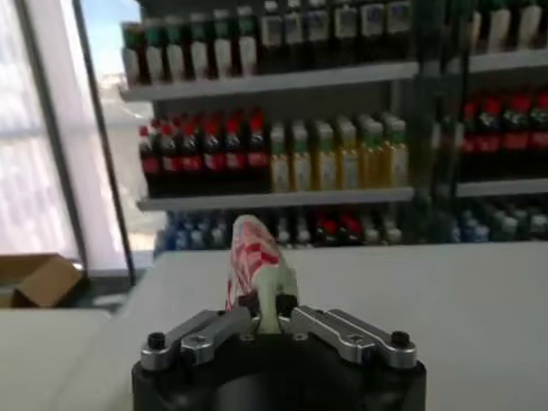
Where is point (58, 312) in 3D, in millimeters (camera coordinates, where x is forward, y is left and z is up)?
(523, 324, -160)

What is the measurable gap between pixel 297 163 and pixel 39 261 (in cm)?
164.0

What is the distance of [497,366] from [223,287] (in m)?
0.355

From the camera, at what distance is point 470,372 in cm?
39.8

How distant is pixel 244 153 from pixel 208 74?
0.270 meters

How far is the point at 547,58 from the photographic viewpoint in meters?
1.067

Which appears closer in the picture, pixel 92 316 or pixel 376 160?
pixel 92 316

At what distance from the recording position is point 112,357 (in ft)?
1.417

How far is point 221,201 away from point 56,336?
0.762m

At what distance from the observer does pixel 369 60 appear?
3.683ft

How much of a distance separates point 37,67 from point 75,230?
83.8cm

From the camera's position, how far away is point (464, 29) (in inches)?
37.08

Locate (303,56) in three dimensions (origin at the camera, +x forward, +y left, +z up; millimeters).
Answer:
(1123, -84, 447)

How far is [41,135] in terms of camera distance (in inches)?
71.03

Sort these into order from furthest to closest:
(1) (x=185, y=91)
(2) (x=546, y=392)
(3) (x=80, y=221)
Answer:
(3) (x=80, y=221), (1) (x=185, y=91), (2) (x=546, y=392)

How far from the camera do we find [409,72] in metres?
1.069

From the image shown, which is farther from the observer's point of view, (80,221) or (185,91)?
(80,221)

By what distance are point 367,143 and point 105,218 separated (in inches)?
56.52

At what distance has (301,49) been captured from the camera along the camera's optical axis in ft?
3.651

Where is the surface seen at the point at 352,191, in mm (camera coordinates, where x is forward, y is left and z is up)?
(1172, -240, 43)

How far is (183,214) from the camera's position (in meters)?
1.461

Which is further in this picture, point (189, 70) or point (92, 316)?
point (189, 70)

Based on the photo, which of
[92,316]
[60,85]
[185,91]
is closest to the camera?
[92,316]
